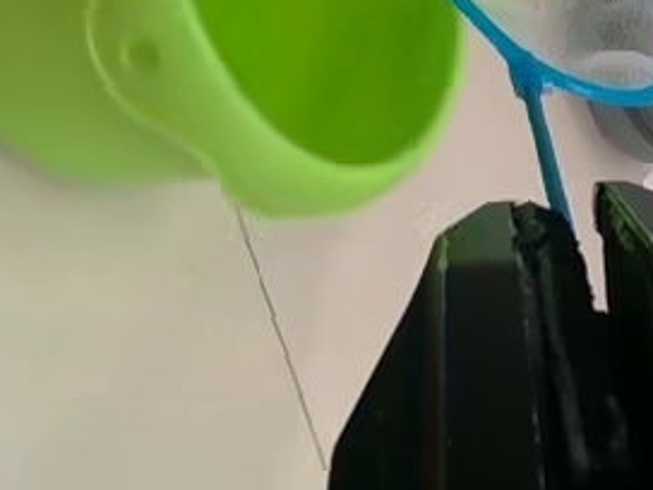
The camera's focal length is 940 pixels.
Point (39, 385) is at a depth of 24.5 cm.
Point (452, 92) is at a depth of 23.3 cm.
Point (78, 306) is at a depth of 25.4 cm.
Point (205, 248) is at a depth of 29.1 cm.
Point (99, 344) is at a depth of 25.9 cm.
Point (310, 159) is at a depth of 19.5 cm.
